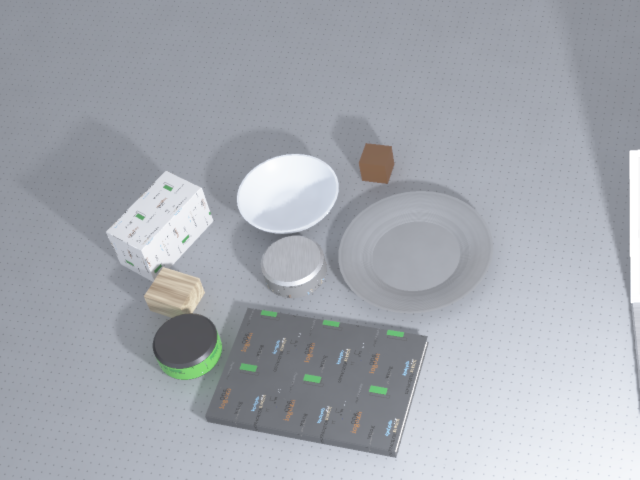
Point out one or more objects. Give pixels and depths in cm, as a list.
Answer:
- block (174, 293): 158.0 cm
- plate (415, 252): 159.7 cm

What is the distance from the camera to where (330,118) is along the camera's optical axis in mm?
1785

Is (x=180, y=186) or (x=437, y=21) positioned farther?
(x=437, y=21)

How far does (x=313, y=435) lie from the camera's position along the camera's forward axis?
4.703 feet

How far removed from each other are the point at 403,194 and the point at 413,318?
19.8 cm

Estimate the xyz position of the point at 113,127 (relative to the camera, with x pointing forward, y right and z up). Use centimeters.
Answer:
(184.6, -31.8, 17.3)

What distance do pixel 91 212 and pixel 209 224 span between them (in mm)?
185

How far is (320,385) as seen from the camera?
147.6 centimetres

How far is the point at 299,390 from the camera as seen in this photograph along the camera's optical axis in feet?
4.844

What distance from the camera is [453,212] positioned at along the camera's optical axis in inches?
63.75

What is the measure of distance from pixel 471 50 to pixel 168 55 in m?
0.487

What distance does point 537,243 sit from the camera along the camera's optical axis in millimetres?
1580

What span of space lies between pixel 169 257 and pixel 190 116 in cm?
28.9

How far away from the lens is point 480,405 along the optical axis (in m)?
1.441

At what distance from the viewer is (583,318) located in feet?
4.907

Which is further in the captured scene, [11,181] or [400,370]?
[11,181]

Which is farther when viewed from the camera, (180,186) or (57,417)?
(180,186)

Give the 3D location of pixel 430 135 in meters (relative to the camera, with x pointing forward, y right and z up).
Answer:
(1.732, 0.160, 0.151)
